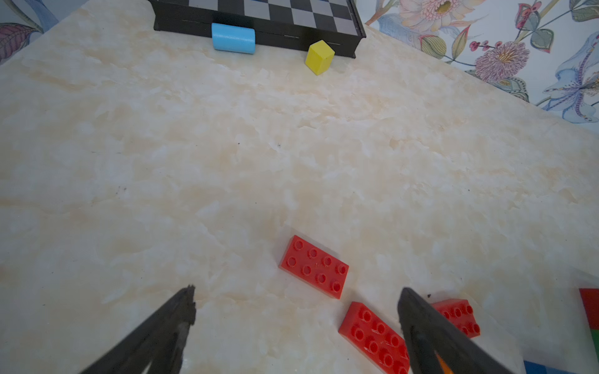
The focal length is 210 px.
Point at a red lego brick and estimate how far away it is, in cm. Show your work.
Pixel: (379, 343)
Edge pixels: (364, 355), (389, 326)
Size in the image = √((389 - 364)² + (355 - 326)²) = 38 px
Physical size ≈ 3.4 cm
Distance = focal length · physical size / size in the image = 210 · 3.4 / 38 = 18.8 cm
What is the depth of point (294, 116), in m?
0.29
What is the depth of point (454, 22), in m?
0.41
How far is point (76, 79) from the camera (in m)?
0.24
